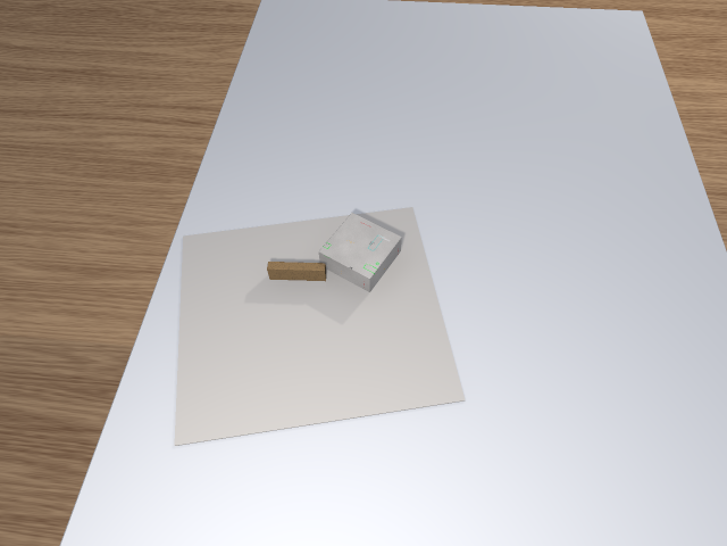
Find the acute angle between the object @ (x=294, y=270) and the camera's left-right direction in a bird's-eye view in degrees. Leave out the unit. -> 2
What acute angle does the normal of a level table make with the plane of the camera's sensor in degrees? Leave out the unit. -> 56
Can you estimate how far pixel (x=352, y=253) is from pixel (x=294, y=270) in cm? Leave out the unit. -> 8
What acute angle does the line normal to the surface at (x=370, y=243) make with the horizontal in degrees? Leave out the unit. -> 90
